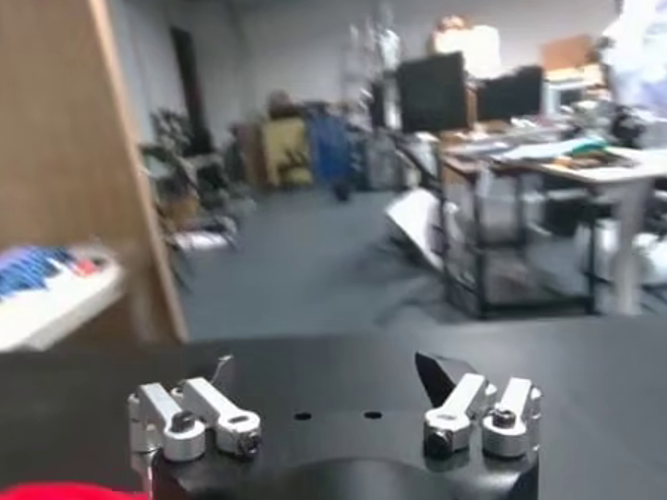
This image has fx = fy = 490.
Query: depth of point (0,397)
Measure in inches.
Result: Looks like 26.2 inches.
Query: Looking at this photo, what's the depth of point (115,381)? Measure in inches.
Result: About 26.3 inches from the camera.
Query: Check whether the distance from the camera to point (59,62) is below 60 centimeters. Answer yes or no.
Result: no
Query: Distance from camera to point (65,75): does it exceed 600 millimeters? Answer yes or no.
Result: yes
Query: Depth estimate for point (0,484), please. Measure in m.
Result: Roughly 0.466 meters.
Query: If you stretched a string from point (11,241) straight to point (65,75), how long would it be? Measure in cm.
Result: They're about 53.9 centimeters apart.
